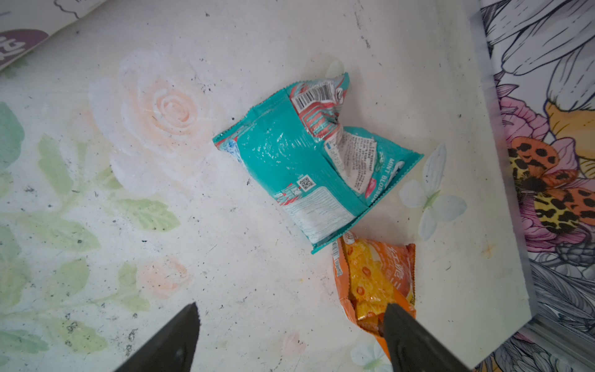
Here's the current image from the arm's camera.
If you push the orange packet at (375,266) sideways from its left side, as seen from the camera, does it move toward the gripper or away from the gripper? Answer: away from the gripper
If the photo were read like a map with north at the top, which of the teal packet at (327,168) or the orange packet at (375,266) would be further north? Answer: the teal packet
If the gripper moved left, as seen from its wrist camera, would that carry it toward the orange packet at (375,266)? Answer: no
